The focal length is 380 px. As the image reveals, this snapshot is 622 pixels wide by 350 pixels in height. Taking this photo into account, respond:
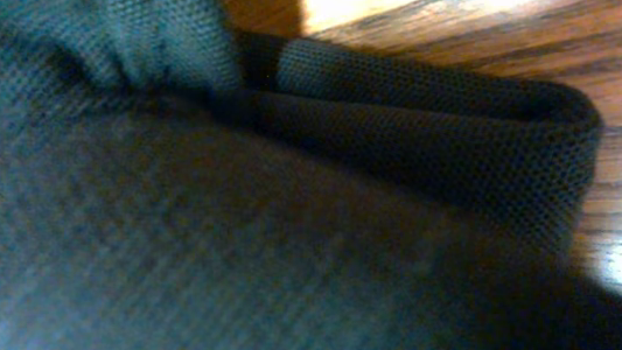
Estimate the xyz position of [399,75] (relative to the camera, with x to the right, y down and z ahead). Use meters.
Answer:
(0.014, -0.016, 0.061)

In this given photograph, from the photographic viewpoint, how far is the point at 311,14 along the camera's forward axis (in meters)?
0.066

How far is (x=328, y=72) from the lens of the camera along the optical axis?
2.63 inches

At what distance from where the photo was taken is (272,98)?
67mm

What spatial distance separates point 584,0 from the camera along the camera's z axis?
46 mm

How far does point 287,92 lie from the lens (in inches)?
2.87

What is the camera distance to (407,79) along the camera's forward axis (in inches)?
2.39

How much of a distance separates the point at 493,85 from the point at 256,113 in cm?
3.8

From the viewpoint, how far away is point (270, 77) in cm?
7.3

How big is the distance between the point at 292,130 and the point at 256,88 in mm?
16

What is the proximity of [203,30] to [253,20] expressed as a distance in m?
0.015

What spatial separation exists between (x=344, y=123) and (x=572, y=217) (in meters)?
0.037

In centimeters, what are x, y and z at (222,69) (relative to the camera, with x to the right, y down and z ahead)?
(-1.5, -1.8, 6.5)

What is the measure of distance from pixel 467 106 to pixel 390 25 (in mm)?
18

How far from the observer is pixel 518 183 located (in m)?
0.052

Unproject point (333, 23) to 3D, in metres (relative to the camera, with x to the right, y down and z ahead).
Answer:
(0.004, -0.026, 0.065)

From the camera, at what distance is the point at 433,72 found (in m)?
0.058
